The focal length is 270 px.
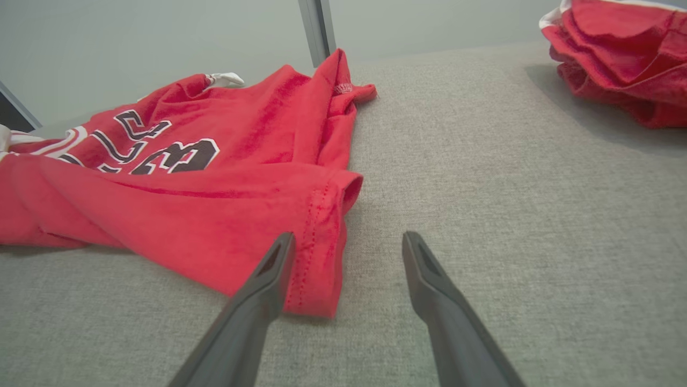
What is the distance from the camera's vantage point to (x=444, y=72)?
0.272m

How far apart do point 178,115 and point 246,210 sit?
0.657 ft

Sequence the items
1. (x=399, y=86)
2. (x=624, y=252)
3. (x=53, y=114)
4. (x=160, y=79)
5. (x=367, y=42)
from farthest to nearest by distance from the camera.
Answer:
(x=53, y=114) → (x=160, y=79) → (x=367, y=42) → (x=399, y=86) → (x=624, y=252)

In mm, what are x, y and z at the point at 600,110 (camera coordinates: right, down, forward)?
(187, -75, 183)

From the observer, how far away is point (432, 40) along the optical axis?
0.611 m

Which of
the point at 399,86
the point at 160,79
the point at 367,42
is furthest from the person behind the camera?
the point at 160,79

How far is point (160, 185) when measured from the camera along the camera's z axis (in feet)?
0.516

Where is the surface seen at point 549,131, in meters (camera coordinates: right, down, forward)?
(0.141, -0.057, 0.175)

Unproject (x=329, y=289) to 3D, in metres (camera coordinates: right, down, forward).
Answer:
(-0.005, 0.030, 0.108)

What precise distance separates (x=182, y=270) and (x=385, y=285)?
0.101 metres

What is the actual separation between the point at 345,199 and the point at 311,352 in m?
0.069

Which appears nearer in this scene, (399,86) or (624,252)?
(624,252)

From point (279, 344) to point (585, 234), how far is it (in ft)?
0.496

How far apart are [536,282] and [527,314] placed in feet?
0.051

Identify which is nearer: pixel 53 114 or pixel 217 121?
pixel 217 121

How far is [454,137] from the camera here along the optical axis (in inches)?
7.24

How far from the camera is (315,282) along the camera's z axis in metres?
0.109

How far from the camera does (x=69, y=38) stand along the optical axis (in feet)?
2.206

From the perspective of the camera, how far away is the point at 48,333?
139 millimetres

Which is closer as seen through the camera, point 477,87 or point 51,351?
point 51,351

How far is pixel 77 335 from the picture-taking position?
0.443ft

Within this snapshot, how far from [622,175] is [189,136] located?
0.307m

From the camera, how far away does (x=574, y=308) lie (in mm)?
104
